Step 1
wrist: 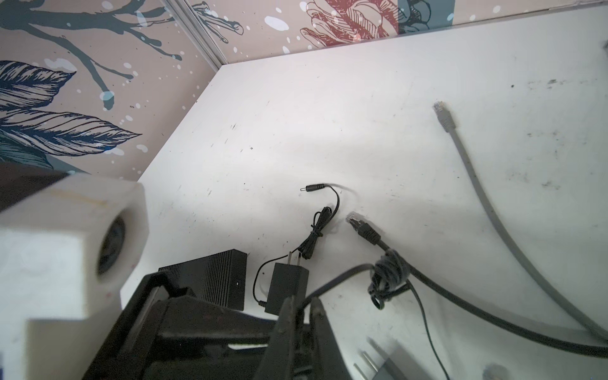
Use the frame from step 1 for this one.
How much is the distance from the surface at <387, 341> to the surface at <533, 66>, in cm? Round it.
34 cm
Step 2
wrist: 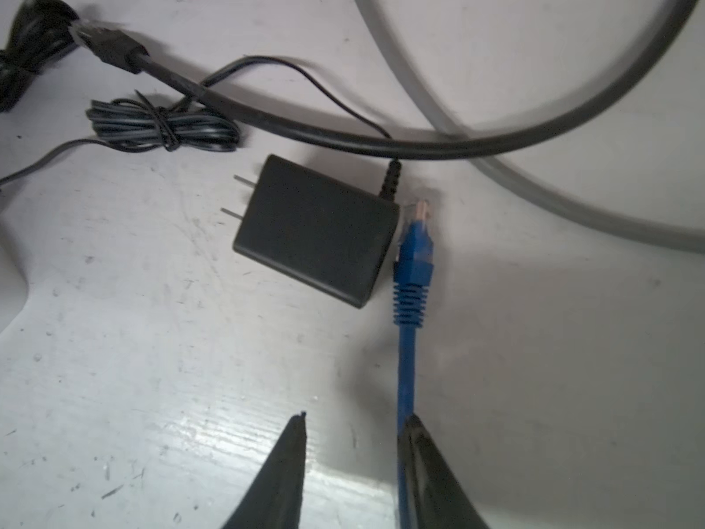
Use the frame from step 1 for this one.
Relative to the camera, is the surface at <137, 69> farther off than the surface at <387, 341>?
Yes
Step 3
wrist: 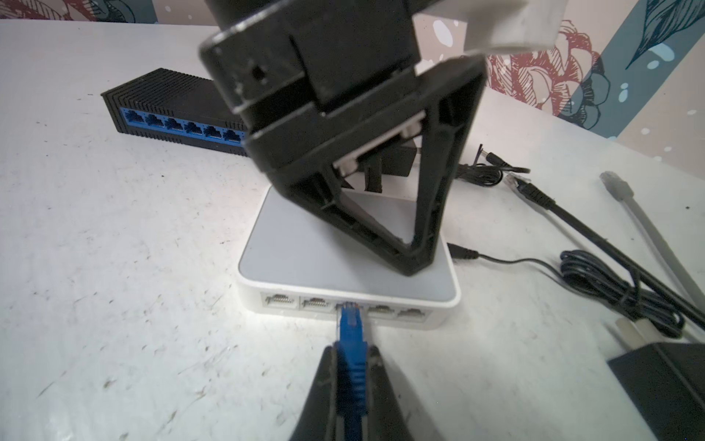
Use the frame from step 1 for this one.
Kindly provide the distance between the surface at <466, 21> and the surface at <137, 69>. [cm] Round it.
73 cm
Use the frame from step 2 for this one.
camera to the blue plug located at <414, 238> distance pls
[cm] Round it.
11 cm
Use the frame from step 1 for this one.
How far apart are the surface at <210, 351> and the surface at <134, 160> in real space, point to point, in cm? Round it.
65 cm
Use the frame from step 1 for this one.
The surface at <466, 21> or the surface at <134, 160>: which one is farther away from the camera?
The surface at <134, 160>
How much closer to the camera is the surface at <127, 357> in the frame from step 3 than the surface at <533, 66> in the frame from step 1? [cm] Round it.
16 cm
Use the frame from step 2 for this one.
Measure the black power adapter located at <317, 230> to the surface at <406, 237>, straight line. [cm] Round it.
3 cm
